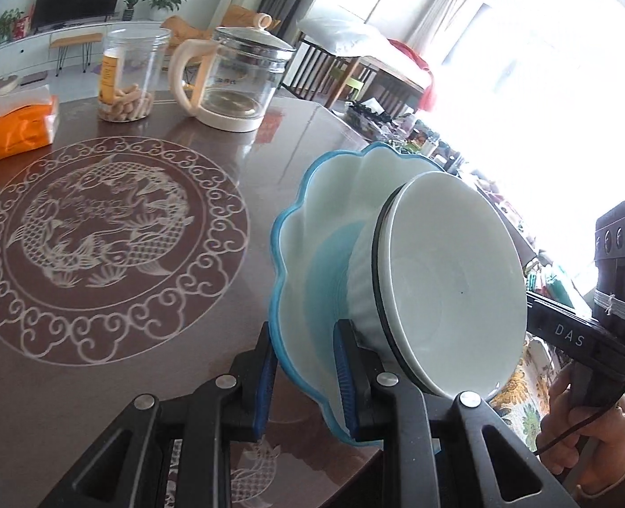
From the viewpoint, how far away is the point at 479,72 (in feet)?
7.38

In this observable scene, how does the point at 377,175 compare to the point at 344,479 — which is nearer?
the point at 377,175

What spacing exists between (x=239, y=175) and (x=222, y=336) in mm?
239

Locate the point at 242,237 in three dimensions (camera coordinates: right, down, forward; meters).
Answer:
(-0.080, -0.019, 0.307)

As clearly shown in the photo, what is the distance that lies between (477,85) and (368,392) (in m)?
3.58

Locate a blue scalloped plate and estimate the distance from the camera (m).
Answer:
(302, 241), 0.121 m

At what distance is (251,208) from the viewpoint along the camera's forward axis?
0.34 m

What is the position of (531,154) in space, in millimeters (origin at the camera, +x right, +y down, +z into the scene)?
(2406, -1096, 2146)

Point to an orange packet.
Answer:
(19, 125)

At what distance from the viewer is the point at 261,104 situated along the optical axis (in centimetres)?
44.8

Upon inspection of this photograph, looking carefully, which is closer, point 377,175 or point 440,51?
point 377,175

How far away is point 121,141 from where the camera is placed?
1.019ft

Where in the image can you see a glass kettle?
(235, 81)

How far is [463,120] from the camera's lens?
2575mm

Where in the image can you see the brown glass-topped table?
(123, 353)

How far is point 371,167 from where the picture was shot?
14.9cm

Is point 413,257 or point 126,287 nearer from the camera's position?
point 413,257

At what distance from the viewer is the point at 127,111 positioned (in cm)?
32.4

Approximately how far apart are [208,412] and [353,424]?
40 millimetres

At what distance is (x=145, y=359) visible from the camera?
0.588 feet

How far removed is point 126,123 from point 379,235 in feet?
1.51
